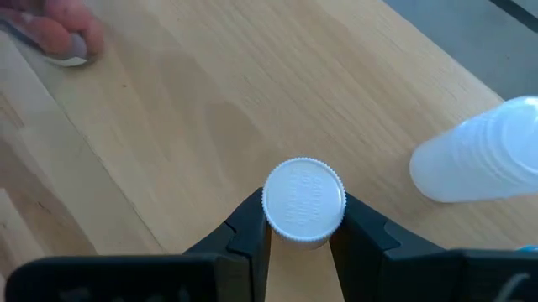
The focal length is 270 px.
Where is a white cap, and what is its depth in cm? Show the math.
Pixel: (303, 196)
Edges: (262, 193), (344, 207)
Apparent span = √((344 - 262)² + (207 - 193)²) = 83 px
Physical span ≈ 2.6 cm
Distance from the camera = focal length × physical span / apparent span = 270 × 2.6 / 83 = 8.5 cm
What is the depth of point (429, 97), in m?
0.15
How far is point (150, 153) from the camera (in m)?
0.15
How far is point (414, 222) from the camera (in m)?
0.14
